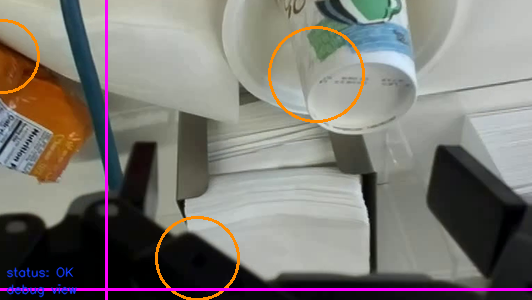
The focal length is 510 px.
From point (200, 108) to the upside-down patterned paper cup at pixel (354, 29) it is 0.122 metres.
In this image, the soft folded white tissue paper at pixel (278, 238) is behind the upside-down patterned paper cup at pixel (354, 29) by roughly 0.088 metres.
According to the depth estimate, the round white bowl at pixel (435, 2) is 0.334 metres from the camera.
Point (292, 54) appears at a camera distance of 0.374 metres.
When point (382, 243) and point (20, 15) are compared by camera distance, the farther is point (382, 243).
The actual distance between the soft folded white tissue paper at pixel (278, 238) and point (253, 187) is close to 0.041 metres.
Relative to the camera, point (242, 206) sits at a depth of 0.355 metres.
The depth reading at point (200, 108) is 0.351 metres.
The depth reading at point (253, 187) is 0.361 metres.
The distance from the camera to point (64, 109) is 0.367 metres.
